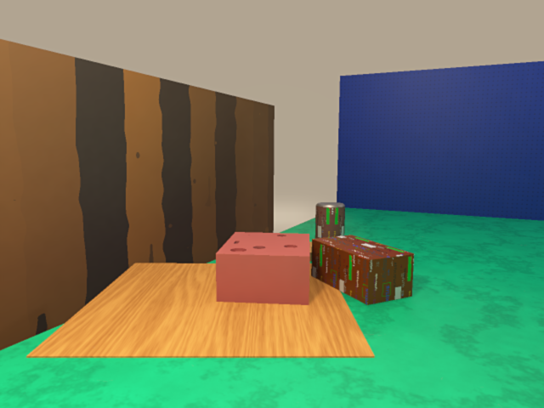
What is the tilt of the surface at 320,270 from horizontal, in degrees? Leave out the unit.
90
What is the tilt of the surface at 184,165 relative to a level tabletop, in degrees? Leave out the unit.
90
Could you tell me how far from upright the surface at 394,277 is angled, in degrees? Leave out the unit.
0
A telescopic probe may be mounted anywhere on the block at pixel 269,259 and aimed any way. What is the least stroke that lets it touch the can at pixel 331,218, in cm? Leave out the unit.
22
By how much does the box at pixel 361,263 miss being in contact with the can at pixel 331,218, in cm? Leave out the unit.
19
